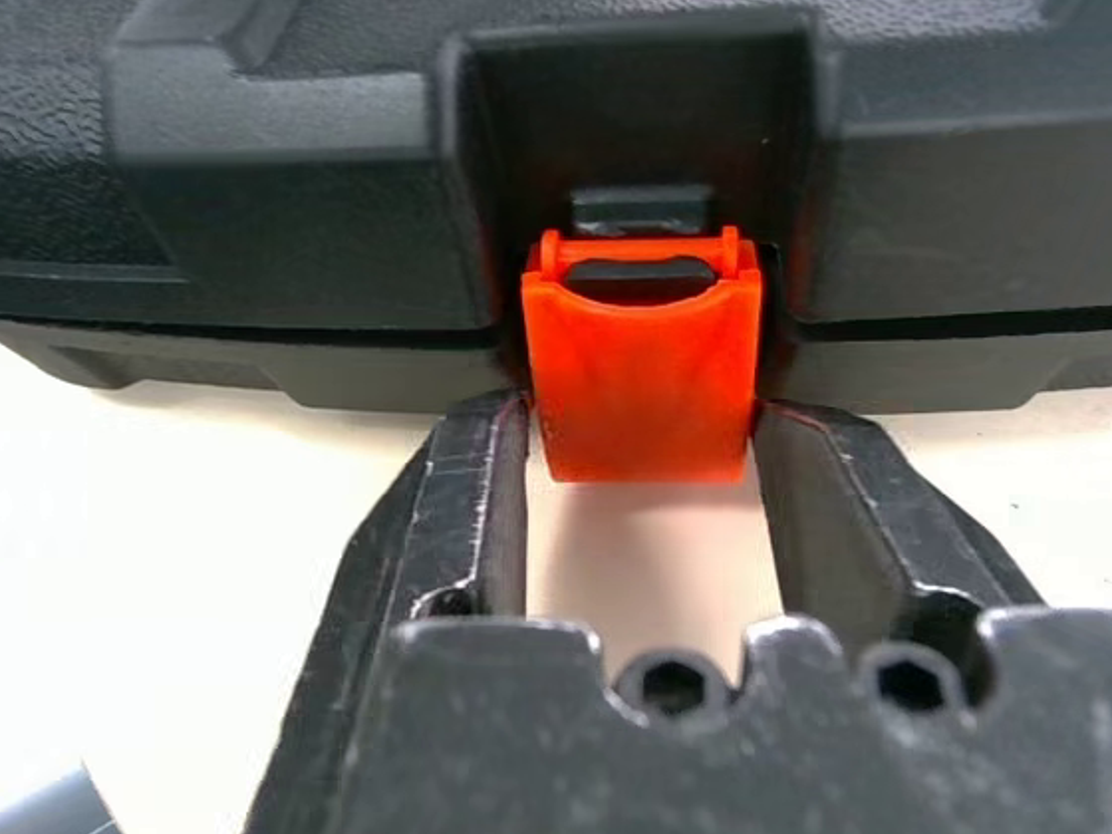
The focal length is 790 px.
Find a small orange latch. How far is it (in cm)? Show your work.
Pixel: (642, 372)
Endpoints: (527, 354), (759, 354)
Size in the image = 759 - 527 = 232 px
Real size: about 2.6 cm
Distance = focal length * real size / size in the image = 790 * 2.6 / 232 = 8.9 cm
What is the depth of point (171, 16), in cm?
8.4
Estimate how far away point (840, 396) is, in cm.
10.6
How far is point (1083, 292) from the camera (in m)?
0.084
